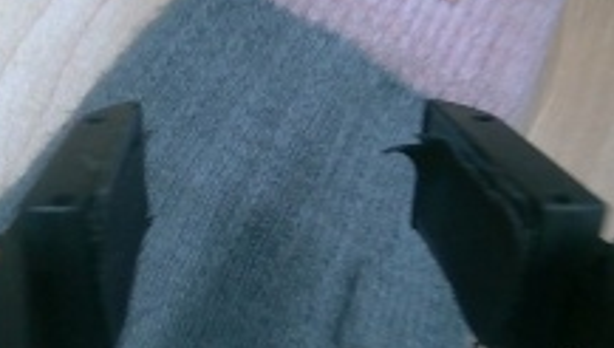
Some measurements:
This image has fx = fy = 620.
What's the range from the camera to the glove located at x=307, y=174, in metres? 0.142 m
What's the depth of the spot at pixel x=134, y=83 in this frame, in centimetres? 14.4 cm
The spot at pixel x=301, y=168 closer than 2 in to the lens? no
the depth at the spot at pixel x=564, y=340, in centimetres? 8.3 cm
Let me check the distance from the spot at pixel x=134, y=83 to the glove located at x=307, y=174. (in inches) 1.8 in
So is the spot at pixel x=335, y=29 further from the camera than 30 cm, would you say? no
